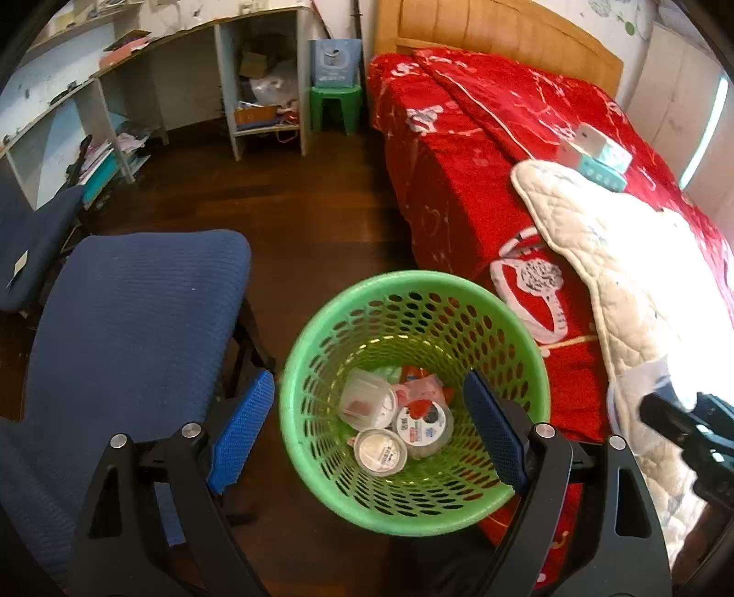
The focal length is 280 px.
Query: Which of these is closer to the viewer: the red cover at [458, 151] or the green perforated basket at [303, 367]?
Result: The green perforated basket
Query: Tell me the distance from the camera to the green stool at [336, 93]. Round it.
Result: 115 cm
Query: I'm trying to tell which is farther from the camera, the blue fabric chair at [128, 331] or the point at [515, 101].
Result: The point at [515, 101]
Query: Any idea how far the blue fabric chair at [128, 331] is from the red cover at [458, 151]? Round it.
Result: 63 cm
Query: Who is nearer to the camera, the point at [364, 517] or the point at [451, 346]?
Result: The point at [364, 517]
Query: Looking at this photo, is the point at [552, 116] or the point at [250, 262] farther from where the picture was taken?
Result: The point at [552, 116]
